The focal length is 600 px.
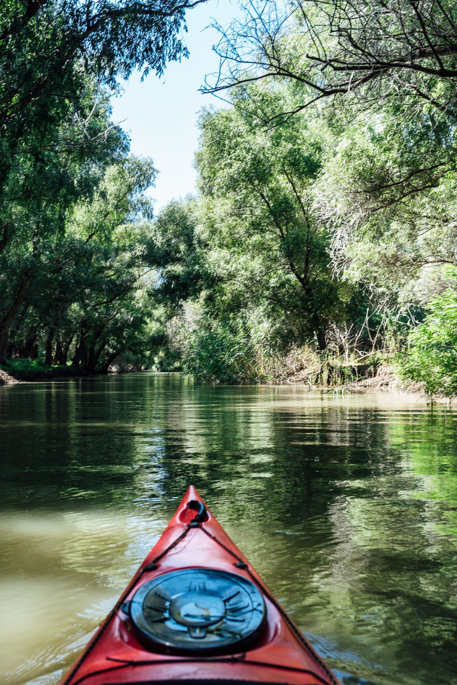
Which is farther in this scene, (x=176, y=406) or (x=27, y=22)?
(x=176, y=406)

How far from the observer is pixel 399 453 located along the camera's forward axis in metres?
6.58

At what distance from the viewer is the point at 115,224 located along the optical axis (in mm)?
30823

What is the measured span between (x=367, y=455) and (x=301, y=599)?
395cm

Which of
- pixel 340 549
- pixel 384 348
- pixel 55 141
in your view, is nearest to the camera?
pixel 340 549

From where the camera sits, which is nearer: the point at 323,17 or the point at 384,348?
the point at 323,17

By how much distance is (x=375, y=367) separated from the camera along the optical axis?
1764 cm

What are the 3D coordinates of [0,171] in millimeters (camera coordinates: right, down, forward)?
(-2977, -2237, 7699)

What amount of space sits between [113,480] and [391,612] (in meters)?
3.18

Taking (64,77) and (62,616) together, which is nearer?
(62,616)

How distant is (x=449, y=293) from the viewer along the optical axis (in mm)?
10065

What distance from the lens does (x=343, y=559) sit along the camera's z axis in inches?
131

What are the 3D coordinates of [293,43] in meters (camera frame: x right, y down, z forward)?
(0.72, -3.35, 6.79)

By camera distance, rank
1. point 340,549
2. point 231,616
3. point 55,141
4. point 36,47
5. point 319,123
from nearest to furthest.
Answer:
point 231,616 → point 340,549 → point 36,47 → point 55,141 → point 319,123

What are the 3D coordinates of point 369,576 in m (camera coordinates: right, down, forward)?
(0.71, 1.18, 3.09)

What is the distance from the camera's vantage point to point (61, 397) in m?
16.2

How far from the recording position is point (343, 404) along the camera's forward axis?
13.5 m

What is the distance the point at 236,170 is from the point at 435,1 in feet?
42.8

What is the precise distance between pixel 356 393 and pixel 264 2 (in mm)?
12605

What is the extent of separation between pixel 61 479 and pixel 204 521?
2942mm

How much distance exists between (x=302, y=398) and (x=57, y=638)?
13.5 m

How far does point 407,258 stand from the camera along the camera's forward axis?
12.0 metres

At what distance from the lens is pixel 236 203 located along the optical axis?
19141mm
